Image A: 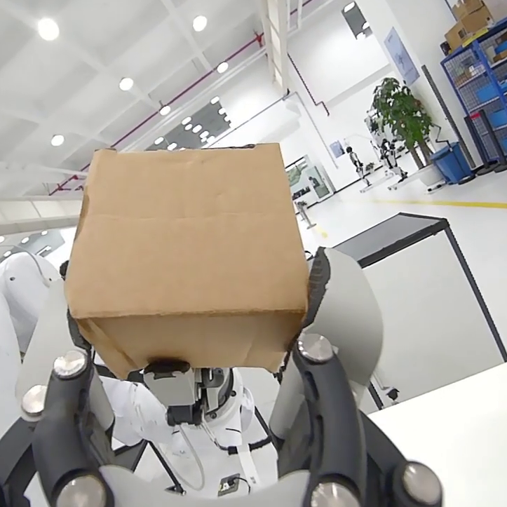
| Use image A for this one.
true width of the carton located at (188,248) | 0.07 metres. |
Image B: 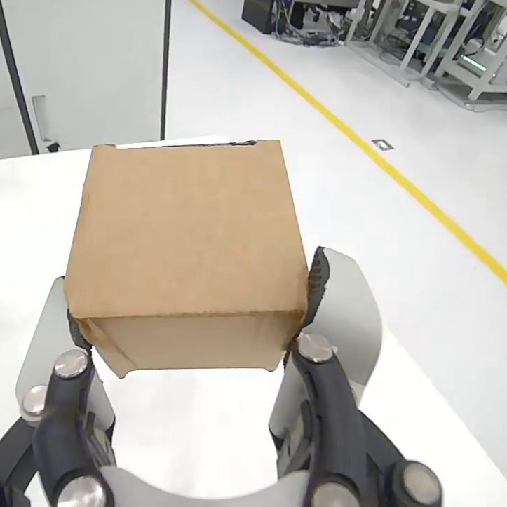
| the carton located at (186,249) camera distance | 0.11 metres. |
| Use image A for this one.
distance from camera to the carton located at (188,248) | 0.11 metres. |
